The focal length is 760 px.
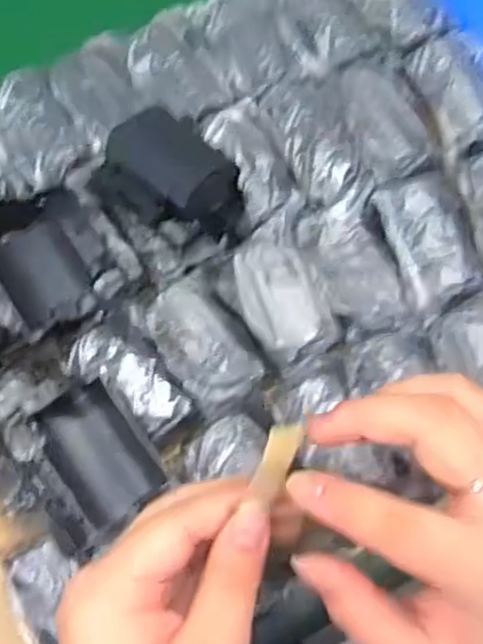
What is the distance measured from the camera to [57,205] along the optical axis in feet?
1.29

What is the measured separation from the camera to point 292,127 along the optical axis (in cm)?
40.8

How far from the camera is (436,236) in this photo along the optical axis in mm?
386

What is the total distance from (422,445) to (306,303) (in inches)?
5.90

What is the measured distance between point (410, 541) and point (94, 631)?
0.343 ft

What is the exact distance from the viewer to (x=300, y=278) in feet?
1.27

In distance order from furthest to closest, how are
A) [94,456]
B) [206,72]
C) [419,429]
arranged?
[206,72], [94,456], [419,429]

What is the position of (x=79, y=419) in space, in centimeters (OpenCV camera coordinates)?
(-7.6, 4.6, 36.6)

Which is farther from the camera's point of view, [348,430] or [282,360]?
[282,360]

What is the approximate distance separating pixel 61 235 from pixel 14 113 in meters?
0.08

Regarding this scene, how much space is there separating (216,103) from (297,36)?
0.06m

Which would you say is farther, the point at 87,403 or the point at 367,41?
the point at 367,41

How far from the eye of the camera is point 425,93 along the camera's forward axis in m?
0.41

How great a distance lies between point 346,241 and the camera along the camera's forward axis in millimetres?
389

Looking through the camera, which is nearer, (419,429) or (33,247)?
(419,429)

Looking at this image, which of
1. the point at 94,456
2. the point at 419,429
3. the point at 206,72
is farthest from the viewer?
the point at 206,72

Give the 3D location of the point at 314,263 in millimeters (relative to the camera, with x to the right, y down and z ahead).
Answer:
(38, -30, 387)

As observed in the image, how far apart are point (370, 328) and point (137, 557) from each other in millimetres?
177

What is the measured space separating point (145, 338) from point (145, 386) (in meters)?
0.03

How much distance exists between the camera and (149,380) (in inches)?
14.62

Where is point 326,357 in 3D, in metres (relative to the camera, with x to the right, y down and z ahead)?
(0.044, 0.018, 0.389)

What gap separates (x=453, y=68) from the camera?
0.42 metres

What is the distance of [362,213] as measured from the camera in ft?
1.29
